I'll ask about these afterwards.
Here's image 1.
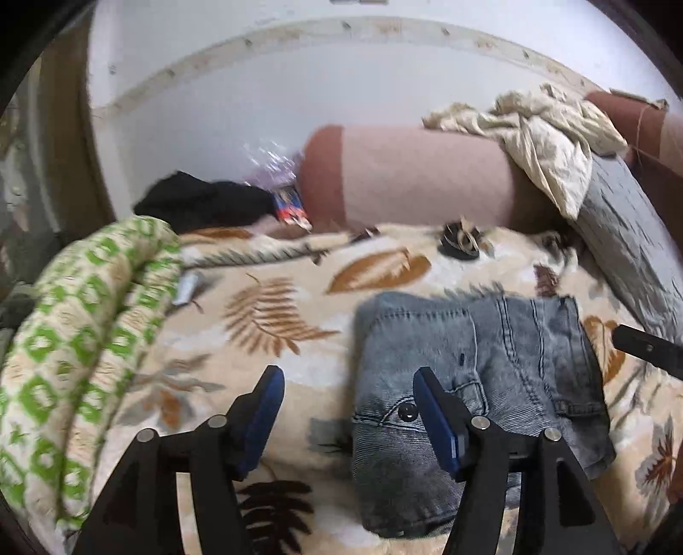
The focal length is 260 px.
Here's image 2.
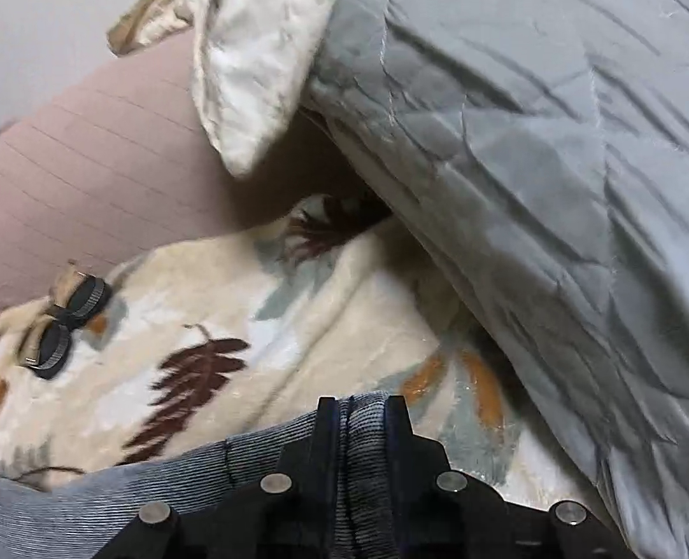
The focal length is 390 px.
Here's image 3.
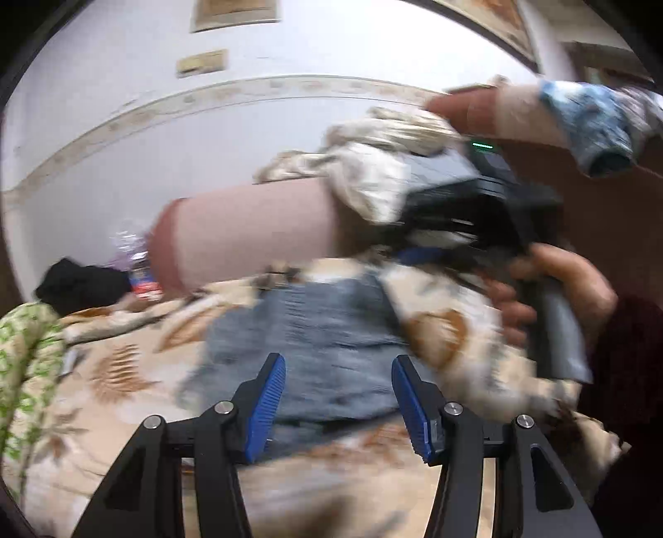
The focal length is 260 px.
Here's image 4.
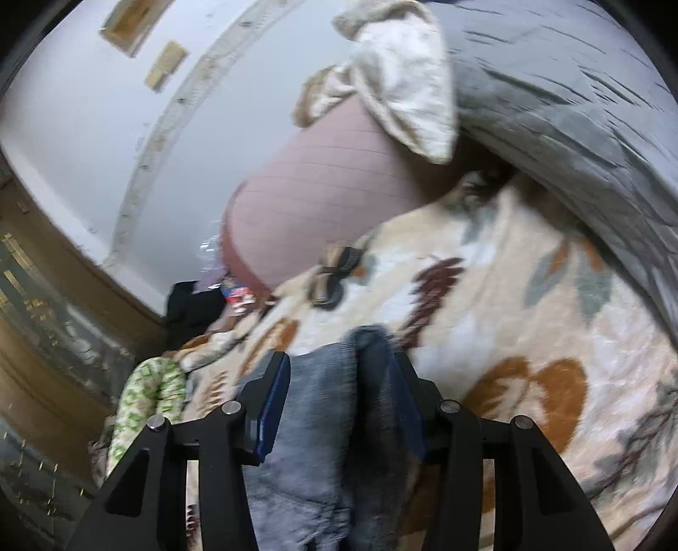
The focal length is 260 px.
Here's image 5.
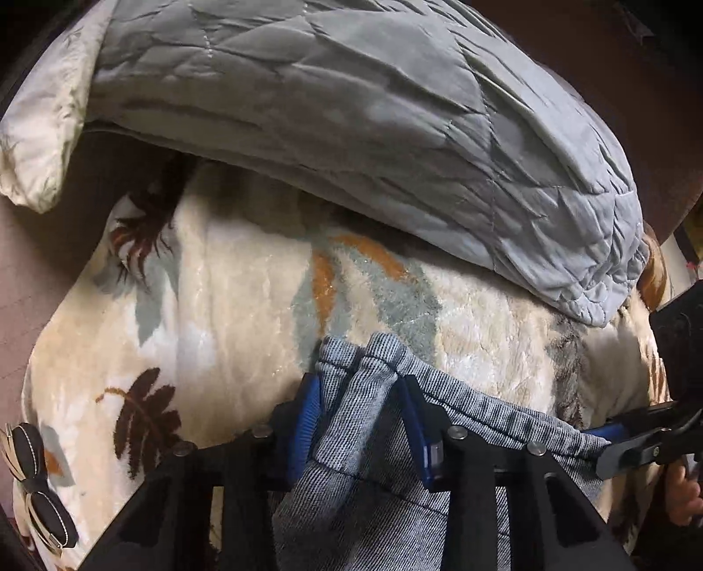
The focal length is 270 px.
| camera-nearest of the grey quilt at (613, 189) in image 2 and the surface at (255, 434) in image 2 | the grey quilt at (613, 189) in image 2 |
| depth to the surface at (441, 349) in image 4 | 217 mm |
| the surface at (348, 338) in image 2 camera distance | 227 mm |
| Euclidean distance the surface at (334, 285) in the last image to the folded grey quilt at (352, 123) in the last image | 86 mm |
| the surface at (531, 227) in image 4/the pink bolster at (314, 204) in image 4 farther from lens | the pink bolster at (314, 204) in image 4 |
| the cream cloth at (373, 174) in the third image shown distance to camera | 509 mm |
